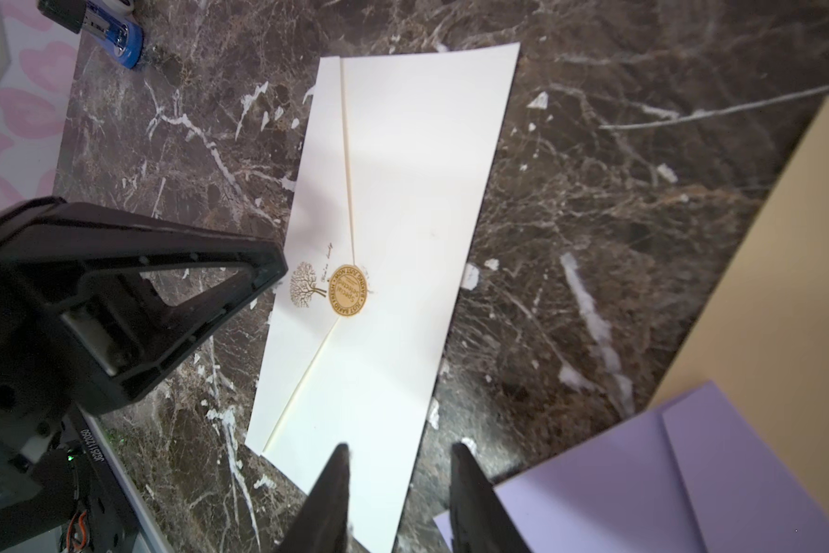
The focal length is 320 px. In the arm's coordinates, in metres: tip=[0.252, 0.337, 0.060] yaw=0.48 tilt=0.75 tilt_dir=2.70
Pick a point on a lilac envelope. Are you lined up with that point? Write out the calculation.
Lilac envelope: pixel (674, 487)
Where the gripper would land if lowered straight down: (453, 419)
Offset right in the picture ≈ 0.072 m
Offset up in the picture ≈ -0.008 m
Picture right, in the arm's axes = (cos(yaw), sin(yaw)) = (cos(0.48), sin(0.48)) = (0.887, 0.462)
Picture up, in the arm's axes = (-sin(yaw), cos(yaw)) = (-0.462, 0.887)
Move = offset right × picture right + offset up × picture up = 0.072 × (0.887, 0.462) + (-0.008) × (-0.462, 0.887) = (0.068, 0.026) m
Goal = tip + move = (0.252, 0.337) + (0.068, 0.026) = (0.320, 0.363) m
Distance to move = √(0.068² + 0.026²) = 0.073 m
Lined up (within 0.02 m)? 0.073 ≥ 0.02, so no
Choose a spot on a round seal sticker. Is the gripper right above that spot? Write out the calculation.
Round seal sticker: pixel (346, 282)
Where the gripper would land if lowered straight down: (453, 419)
Offset right in the picture ≈ -0.057 m
Offset up in the picture ≈ 0.058 m
Picture right, in the arm's axes = (cos(yaw), sin(yaw)) = (cos(0.48), sin(0.48)) = (0.887, 0.462)
Picture up, in the arm's axes = (-sin(yaw), cos(yaw)) = (-0.462, 0.887)
Move = offset right × picture right + offset up × picture up = -0.057 × (0.887, 0.462) + 0.058 × (-0.462, 0.887) = (-0.077, 0.025) m
Goal = tip + move = (0.252, 0.337) + (-0.077, 0.025) = (0.175, 0.362) m
Distance to move = √((-0.077)² + 0.025²) = 0.081 m
Lined up (within 0.02 m)? 0.081 ≥ 0.02, so no
